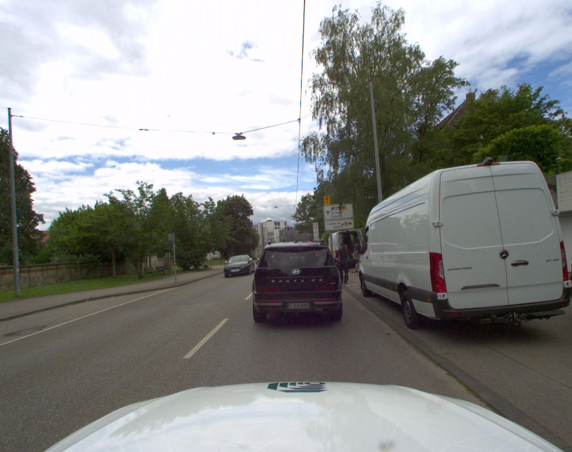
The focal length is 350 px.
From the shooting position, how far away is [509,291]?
494 centimetres

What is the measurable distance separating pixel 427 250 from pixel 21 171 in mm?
58569

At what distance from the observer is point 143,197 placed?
78.3 ft

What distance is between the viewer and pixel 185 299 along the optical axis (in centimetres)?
1223

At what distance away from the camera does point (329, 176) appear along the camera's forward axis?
23636mm

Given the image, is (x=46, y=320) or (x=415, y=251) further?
(x=46, y=320)

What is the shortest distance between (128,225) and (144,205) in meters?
1.77

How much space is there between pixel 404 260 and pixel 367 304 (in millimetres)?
3243

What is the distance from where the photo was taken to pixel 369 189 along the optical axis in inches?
825

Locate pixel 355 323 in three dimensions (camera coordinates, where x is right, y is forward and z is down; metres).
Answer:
(1.39, 6.99, 1.95)

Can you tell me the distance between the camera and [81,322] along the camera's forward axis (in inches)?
370

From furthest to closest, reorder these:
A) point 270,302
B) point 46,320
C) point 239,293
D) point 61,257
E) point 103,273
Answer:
point 103,273, point 61,257, point 239,293, point 46,320, point 270,302

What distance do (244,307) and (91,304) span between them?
7.51 m

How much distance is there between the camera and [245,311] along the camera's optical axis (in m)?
8.84

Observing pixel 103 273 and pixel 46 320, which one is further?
pixel 103 273

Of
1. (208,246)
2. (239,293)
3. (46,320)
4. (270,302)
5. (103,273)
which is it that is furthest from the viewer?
(208,246)

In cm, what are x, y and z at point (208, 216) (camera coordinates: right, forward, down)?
(-793, 3650, -93)

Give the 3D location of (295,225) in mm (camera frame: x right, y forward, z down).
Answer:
(1842, 66241, -78)

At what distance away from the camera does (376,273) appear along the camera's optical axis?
8677 mm

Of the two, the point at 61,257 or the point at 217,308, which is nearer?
the point at 217,308

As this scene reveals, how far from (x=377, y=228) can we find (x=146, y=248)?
19172 millimetres

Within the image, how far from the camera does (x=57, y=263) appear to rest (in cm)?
2718

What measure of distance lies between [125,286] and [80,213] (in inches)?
589
